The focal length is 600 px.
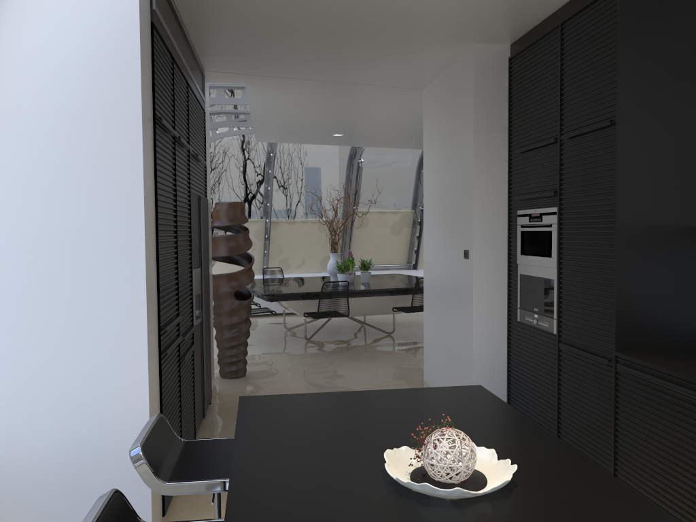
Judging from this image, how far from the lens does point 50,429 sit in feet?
9.05

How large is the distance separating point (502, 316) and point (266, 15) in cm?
274

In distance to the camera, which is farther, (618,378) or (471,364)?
(471,364)

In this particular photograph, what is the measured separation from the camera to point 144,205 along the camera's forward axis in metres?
2.77

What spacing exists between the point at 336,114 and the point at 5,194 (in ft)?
16.1

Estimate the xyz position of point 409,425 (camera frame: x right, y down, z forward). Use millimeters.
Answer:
(207, 554, 2025)

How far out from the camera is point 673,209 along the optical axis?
3.23 m

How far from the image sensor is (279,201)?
35.9 ft

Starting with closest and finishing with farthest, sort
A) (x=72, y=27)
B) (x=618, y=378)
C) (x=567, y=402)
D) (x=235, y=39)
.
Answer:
(x=72, y=27) → (x=618, y=378) → (x=567, y=402) → (x=235, y=39)

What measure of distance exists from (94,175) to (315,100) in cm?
396

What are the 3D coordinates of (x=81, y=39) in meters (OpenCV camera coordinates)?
(-1.19, -0.99, 2.69)

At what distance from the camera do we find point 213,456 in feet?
6.79

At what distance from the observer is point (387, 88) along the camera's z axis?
19.2ft

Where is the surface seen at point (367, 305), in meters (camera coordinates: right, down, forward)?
(0.27, 0.61, 8.30)

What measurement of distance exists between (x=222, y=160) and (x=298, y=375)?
5209 mm

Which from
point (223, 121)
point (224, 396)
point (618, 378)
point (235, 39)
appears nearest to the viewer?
point (618, 378)

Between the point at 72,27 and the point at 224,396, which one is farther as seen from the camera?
the point at 224,396

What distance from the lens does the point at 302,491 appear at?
4.99 ft

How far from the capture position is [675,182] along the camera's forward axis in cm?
322

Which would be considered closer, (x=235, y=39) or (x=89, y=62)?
(x=89, y=62)

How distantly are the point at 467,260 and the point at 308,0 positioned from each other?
2218 mm

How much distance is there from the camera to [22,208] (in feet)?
8.85

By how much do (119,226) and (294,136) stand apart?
6238 mm
